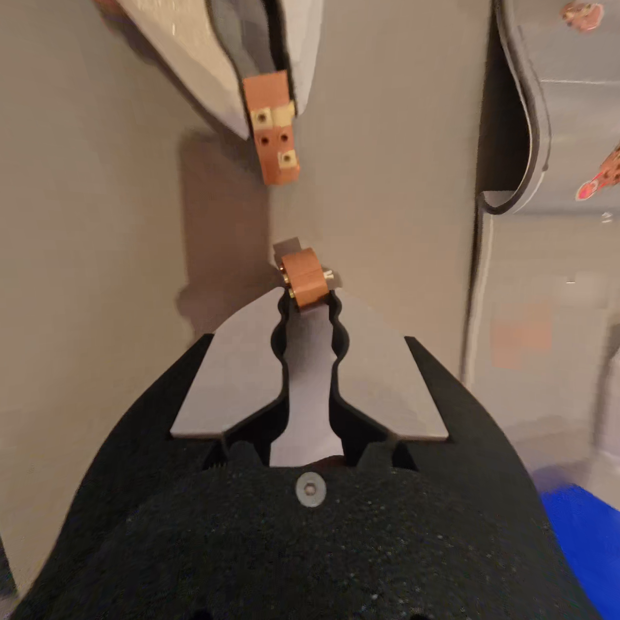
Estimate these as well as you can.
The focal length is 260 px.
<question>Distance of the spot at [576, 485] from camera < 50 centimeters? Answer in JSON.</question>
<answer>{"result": true}</answer>
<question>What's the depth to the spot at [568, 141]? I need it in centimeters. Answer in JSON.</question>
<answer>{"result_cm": 13.5}</answer>
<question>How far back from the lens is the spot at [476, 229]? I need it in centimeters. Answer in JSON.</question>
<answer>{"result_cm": 17.8}</answer>
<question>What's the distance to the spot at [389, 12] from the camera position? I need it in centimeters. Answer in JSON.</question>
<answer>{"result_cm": 14.5}</answer>
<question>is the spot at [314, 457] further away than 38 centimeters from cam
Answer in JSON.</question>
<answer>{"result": false}</answer>
